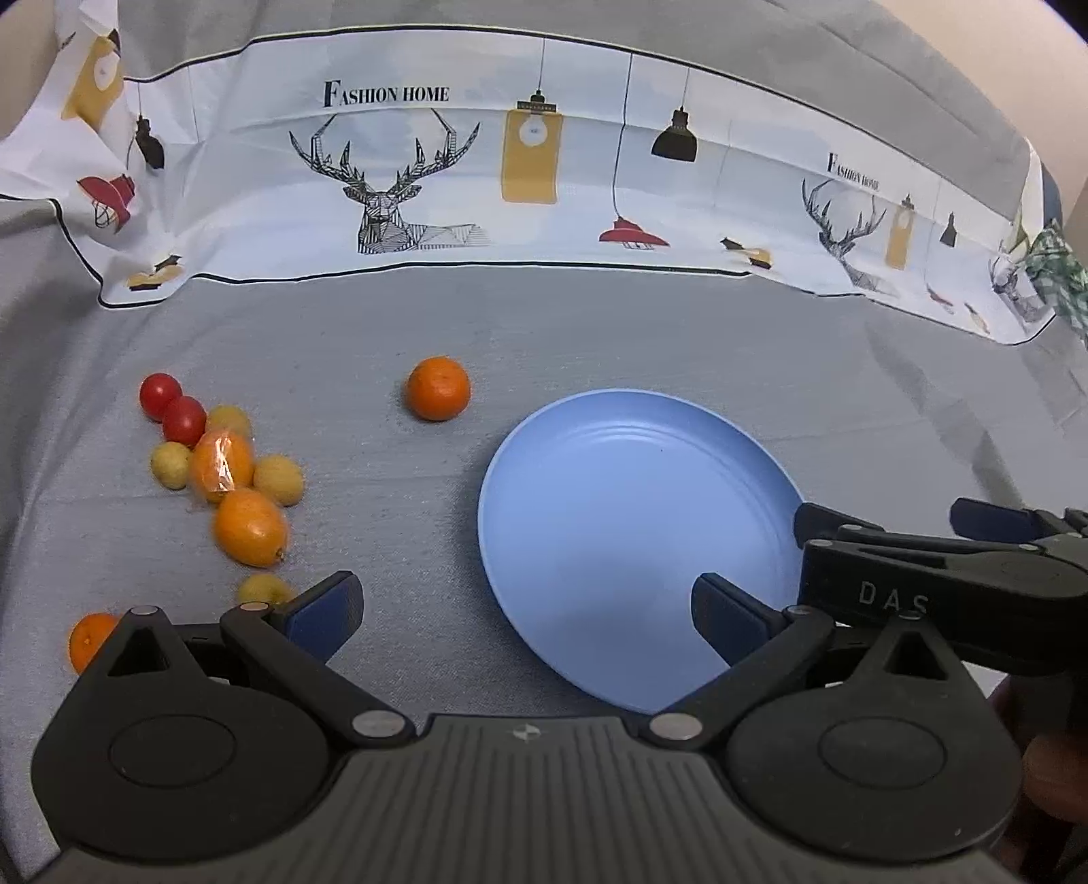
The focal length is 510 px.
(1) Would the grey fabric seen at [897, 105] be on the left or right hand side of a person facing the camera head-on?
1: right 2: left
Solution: 2
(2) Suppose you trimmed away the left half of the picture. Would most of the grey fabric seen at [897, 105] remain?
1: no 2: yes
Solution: 2
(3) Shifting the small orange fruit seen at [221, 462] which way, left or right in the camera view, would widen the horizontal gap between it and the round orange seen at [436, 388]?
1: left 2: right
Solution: 1
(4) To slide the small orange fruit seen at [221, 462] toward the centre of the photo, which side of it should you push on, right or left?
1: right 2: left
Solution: 2
